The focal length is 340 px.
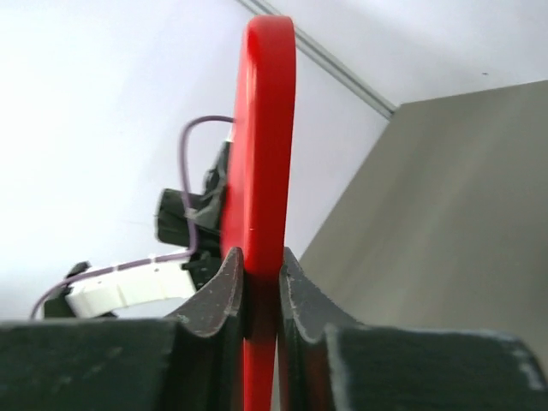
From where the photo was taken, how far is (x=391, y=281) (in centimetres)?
53.4

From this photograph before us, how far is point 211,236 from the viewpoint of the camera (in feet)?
1.478

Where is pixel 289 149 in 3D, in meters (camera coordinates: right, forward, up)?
(0.005, 0.097, 0.017)

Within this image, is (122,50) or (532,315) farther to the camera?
(122,50)

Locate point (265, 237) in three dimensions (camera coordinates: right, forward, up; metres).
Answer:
(-0.003, 0.107, -0.009)

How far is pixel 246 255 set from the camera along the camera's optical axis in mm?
111

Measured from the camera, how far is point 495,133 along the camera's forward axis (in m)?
0.513

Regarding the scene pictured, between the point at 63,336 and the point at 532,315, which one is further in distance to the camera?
the point at 532,315

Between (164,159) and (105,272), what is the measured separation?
15.67 inches

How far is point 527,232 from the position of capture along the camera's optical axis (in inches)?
15.22

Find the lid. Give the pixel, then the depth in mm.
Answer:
(266,128), 95 mm

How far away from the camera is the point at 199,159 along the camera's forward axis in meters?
0.839

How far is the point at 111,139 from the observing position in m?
0.784

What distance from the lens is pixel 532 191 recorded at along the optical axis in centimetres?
40.9

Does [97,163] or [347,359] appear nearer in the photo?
[347,359]

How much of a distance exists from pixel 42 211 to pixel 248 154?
86.8cm

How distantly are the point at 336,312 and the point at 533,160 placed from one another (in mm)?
485

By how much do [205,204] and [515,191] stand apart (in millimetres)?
393
